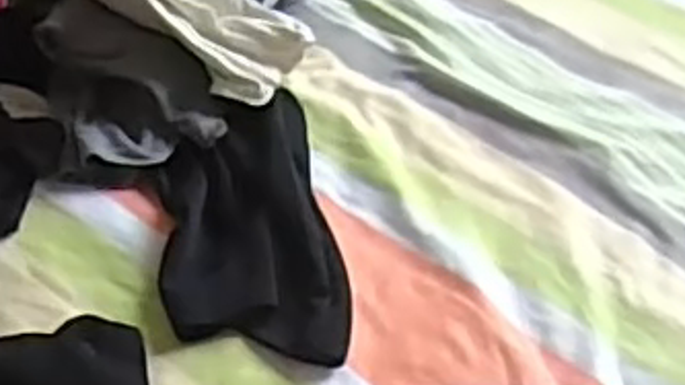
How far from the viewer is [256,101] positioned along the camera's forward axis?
2.884 ft

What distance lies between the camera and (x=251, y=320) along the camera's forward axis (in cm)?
76.5

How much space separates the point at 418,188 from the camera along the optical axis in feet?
2.917

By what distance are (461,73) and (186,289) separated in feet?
1.119

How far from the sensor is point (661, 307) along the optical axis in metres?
0.831

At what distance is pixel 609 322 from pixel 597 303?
0.058 feet

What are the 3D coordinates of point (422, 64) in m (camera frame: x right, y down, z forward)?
(0.067, -0.107, 0.981)

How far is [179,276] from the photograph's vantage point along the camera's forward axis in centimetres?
78.4

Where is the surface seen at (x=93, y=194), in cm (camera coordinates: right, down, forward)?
(-18.4, 0.1, 84.2)

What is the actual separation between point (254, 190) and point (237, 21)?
136mm

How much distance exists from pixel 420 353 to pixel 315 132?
0.729 ft

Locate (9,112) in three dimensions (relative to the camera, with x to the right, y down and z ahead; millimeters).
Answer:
(-249, -60, 846)

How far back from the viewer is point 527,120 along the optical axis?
3.114 feet

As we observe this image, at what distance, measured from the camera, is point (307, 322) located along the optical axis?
765 mm

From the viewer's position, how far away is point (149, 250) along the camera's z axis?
0.800m

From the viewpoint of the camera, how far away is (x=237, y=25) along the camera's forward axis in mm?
871
